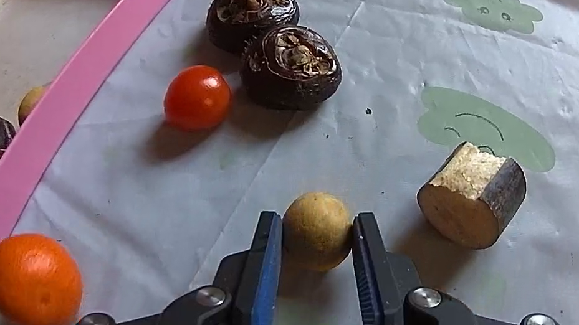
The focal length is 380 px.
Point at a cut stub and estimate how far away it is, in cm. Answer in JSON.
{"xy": [475, 193], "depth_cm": 11.5}
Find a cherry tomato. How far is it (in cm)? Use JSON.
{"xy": [198, 97], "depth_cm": 15.5}
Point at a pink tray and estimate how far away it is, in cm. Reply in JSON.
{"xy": [22, 27], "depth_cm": 22.1}
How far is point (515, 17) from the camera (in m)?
0.206
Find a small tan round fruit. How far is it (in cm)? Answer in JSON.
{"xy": [316, 221], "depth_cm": 11.8}
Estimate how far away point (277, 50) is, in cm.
16.5
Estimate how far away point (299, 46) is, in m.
0.167
